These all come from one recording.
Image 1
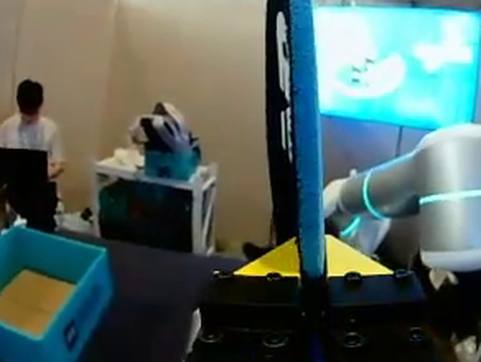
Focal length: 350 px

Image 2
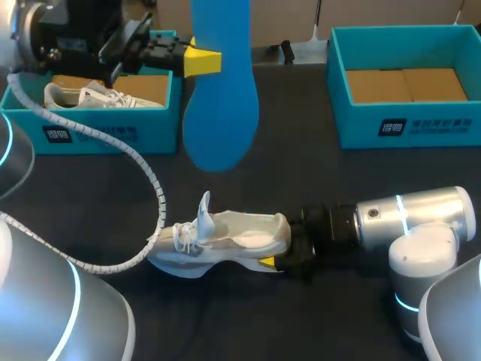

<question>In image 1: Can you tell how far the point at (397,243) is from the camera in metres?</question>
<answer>2.16 metres.</answer>
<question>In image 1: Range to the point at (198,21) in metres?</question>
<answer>2.38 metres.</answer>
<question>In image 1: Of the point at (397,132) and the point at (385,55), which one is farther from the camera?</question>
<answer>The point at (397,132).</answer>
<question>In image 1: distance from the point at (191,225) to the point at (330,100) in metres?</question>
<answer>1.16 metres.</answer>
